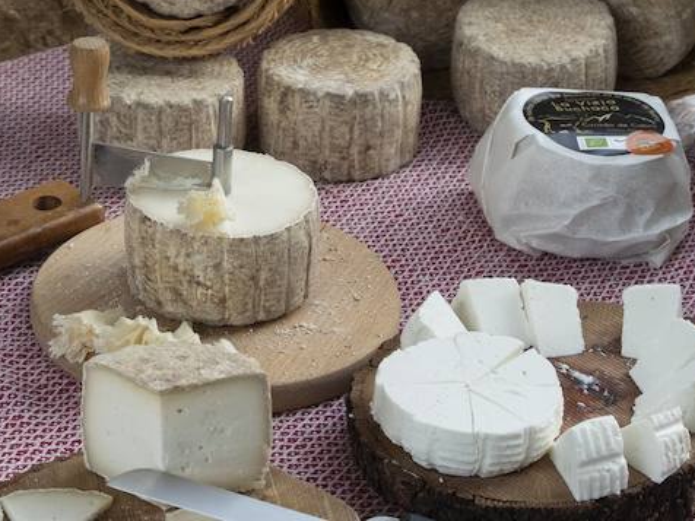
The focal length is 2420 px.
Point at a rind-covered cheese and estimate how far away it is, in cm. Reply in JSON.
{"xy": [227, 250], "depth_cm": 146.7}
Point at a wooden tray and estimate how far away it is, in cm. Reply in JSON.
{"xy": [278, 346], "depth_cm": 147.9}
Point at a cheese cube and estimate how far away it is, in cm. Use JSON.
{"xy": [178, 415], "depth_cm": 130.6}
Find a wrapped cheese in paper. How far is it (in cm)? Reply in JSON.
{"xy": [584, 177], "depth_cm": 159.3}
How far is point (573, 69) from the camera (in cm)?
172.5
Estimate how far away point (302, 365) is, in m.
1.461
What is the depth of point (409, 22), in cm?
185.1
